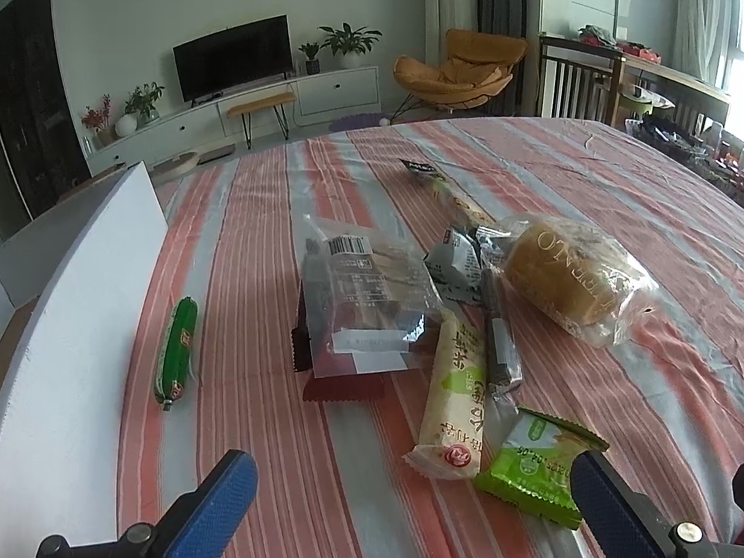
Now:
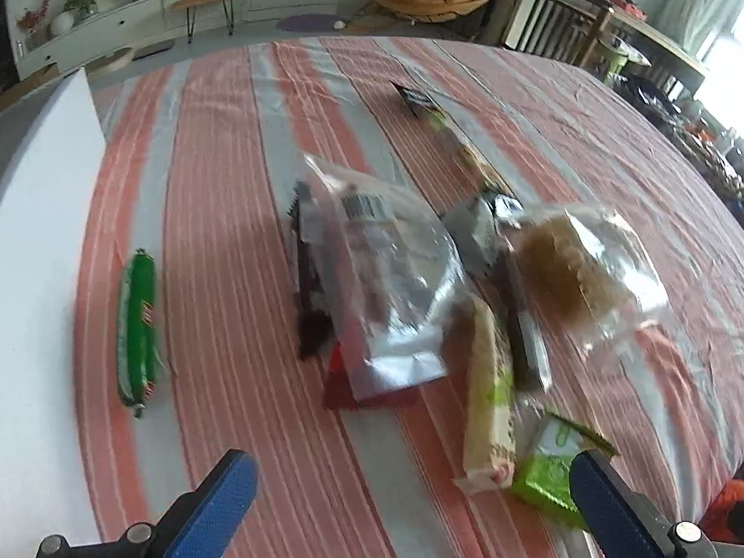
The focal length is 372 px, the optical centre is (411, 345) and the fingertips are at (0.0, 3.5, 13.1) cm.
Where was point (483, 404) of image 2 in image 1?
[438, 390]
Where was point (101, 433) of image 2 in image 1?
[137, 425]
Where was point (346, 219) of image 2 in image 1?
[330, 255]
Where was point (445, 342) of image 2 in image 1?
[411, 345]
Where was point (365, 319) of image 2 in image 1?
[333, 326]
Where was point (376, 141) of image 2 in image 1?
[384, 208]
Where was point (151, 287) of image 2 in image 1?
[192, 322]
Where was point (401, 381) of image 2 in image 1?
[362, 371]
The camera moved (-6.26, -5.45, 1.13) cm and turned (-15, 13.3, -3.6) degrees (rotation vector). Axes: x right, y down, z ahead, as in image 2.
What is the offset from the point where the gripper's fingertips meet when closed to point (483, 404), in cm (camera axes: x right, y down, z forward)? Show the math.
Same point in image 1: (438, 390)
Lens distortion: small
Corrected for the turn = (438, 390) rotated by (15, -13.3, 3.6) degrees = (351, 290)
Shift in x = 351 - 483 = -132 px
Pixels from centre = 351 - 411 = -60 px
Depth = (focal length * move right - pixels from centre * move ahead) / shift = (372 * (-6.26) - (-60) * 1.13) / (-132) = (-2328.72 - (-67.8)) / (-132) = -2260.92 / (-132) = 17.1 cm
Right of the camera = (x - centre x) * depth / focal length = (483 - 411) * 17.1 / 372 = 3.3 cm
Down from the camera = (y - centre y) * depth / focal length = (404 - 345) * 17.1 / 372 = 2.7 cm
Offset = (right, down, depth) - fingertips = (3.3, 2.7, 17.1) - (0.0, 3.5, 13.1) = (3.3, -0.8, 4.0) cm
If I closed now, would that point be between the fingertips? no
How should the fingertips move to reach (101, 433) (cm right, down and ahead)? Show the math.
Same point in image 1: (137, 425)
Lens distortion: too large to triangulate
Depth by eye: about 14.7 cm
Right of the camera: about -17.1 cm
Down from the camera: about 4.8 cm
Offset = (right, down, depth) - fingertips = (-17.1, 4.8, 14.7) - (0.0, 3.5, 13.1) = (-17.1, 1.3, 1.6) cm
If I closed now, would that point be between the fingertips? no
